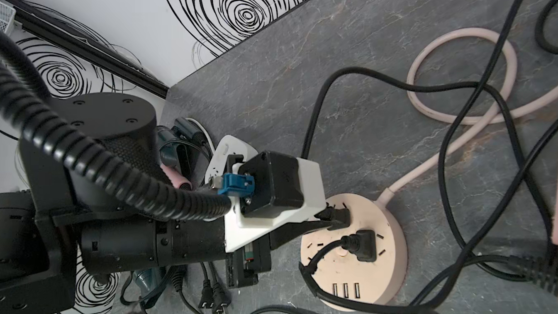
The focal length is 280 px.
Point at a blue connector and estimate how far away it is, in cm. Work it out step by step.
Location: (237, 184)
Edges: (222, 183), (254, 187)
Span in pixels = √((254 - 222)² + (187 - 183)²) = 32 px
Actual span ≈ 1.8 cm
Depth = focal length × actual span / span in pixels = 280 × 1.8 / 32 = 15.8 cm
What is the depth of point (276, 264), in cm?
37.4
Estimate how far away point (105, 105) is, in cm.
17.2
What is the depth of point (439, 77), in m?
0.295
